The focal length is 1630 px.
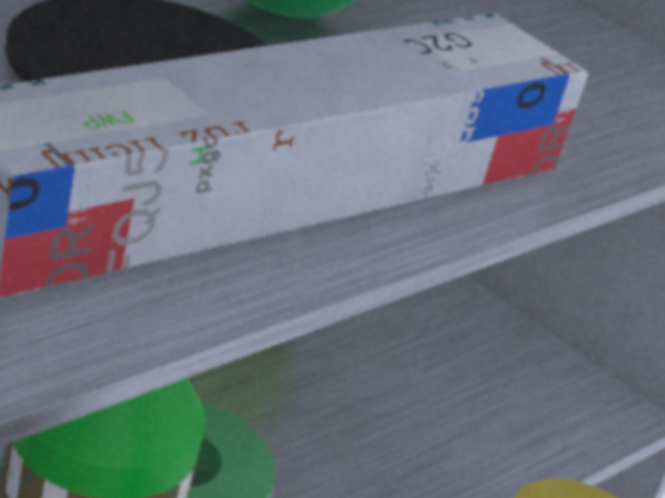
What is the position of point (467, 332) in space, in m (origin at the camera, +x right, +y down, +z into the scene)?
(0.057, 0.035, 0.695)

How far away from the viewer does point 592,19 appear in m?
0.65

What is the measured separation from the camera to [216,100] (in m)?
0.44

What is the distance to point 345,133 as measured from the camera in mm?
453

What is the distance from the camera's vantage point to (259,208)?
44.6 centimetres

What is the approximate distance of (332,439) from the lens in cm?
61.1

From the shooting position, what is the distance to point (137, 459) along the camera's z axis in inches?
17.54

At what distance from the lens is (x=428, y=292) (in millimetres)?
715

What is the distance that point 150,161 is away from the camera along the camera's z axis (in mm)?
409
